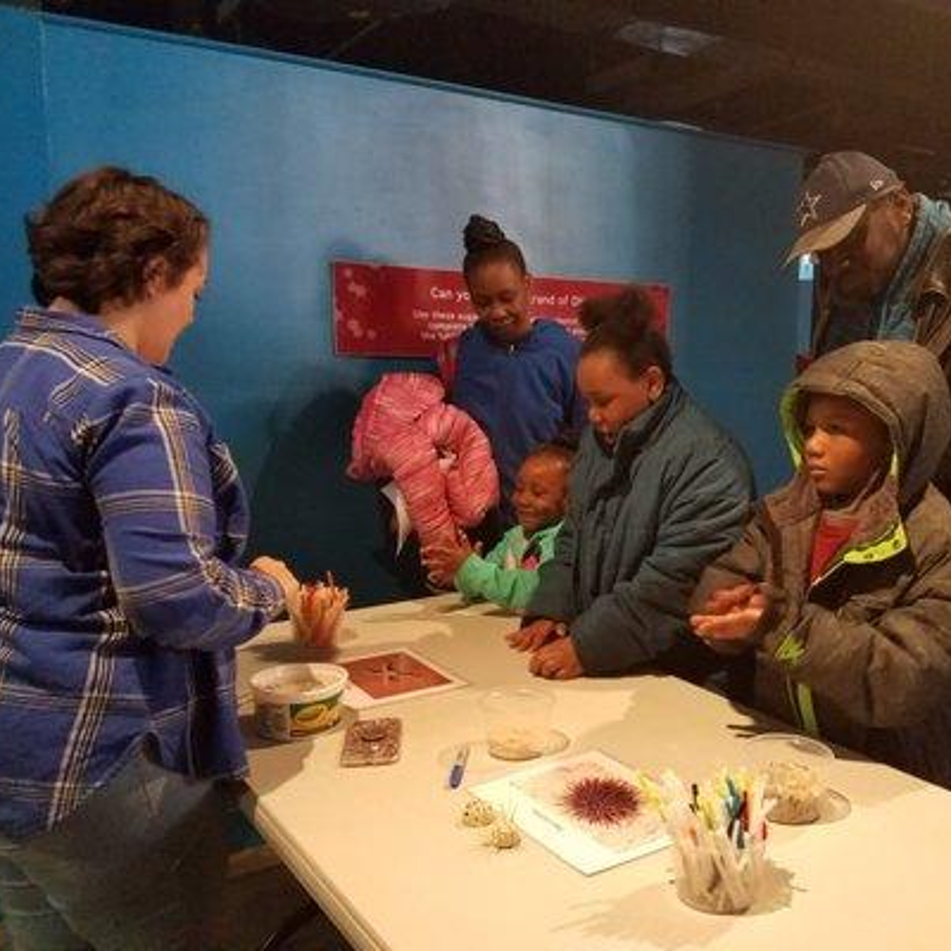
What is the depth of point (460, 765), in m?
1.419
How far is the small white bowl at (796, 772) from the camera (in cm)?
134.3
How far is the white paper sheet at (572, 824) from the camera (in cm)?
127.0
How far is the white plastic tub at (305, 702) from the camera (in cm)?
155.2
